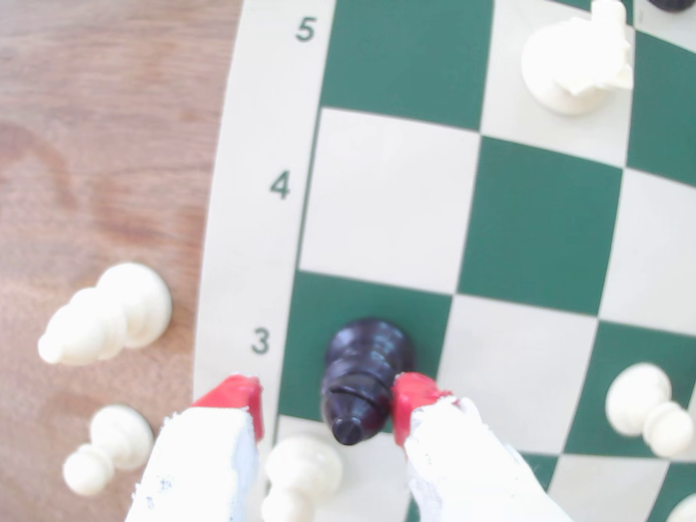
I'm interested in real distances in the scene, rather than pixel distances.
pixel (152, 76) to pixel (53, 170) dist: 3.8 centimetres.
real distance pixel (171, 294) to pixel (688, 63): 14.9 centimetres.
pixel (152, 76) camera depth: 13.7 centimetres.
